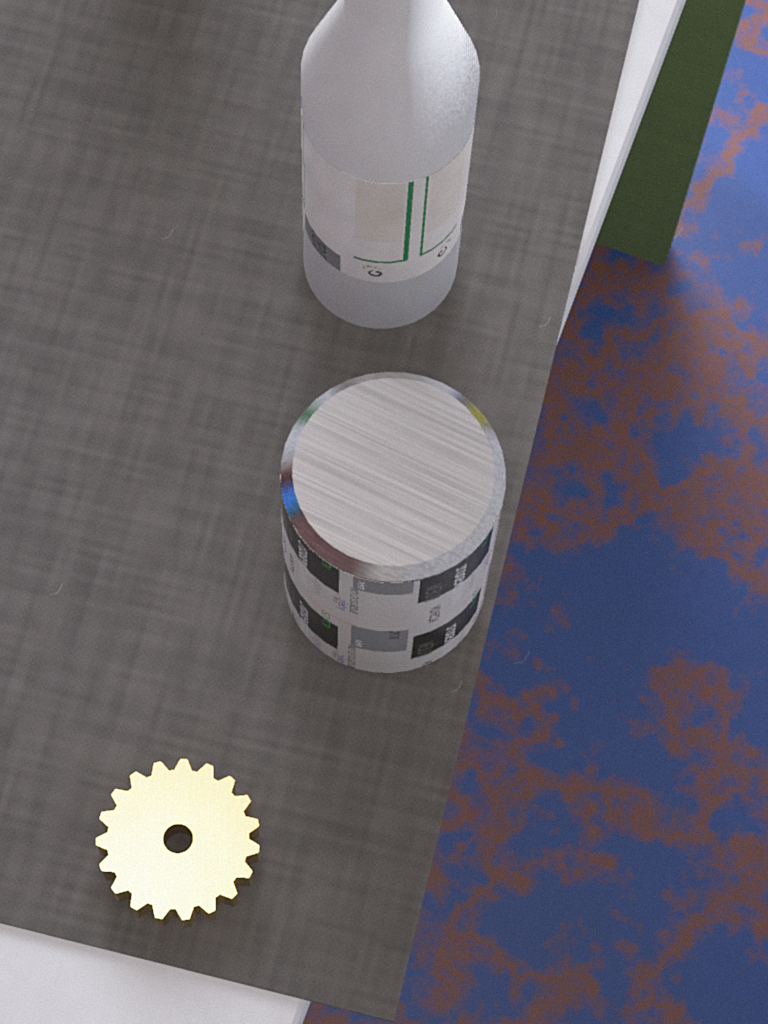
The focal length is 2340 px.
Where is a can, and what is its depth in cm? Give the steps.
Position in the image: (389, 520)
Opposite edges: (281, 501), (494, 543)
Apparent size = sqrt((494 - 281)^2 + (543 - 501)^2) = 217 px
Physical size: about 7.2 cm
Distance = focal length * physical size / apparent size = 2340 * 7.2 / 217 = 77.6 cm
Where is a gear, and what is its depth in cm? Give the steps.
Position in the image: (187, 871)
Opposite edges: (165, 767), (193, 920)
Apparent size = sqrt((193 - 165)^2 + (920 - 767)^2) = 156 px
Physical size: about 5.4 cm
Distance = focal length * physical size / apparent size = 2340 * 5.4 / 156 = 81.0 cm
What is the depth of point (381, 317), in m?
0.892
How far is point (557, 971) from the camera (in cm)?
163.0
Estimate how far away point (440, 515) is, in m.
0.757
